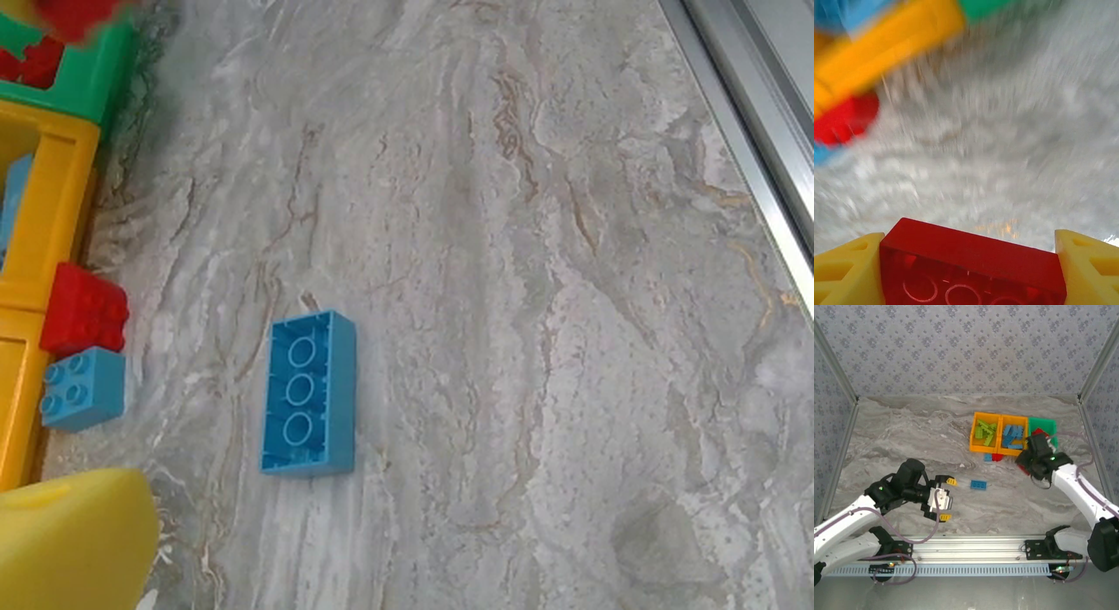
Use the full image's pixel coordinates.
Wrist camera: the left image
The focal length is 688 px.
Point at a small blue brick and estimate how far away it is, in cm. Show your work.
Pixel: (80, 389)
Endpoints: (46, 389), (124, 389)
Span in pixels = 124 − 46 = 78 px
Actual span ≈ 3.7 cm
Distance from the camera = focal length × actual span / span in pixels = 688 × 3.7 / 78 = 32.6 cm
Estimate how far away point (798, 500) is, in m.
0.217
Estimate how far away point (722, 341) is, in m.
0.247
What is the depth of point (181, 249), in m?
0.371
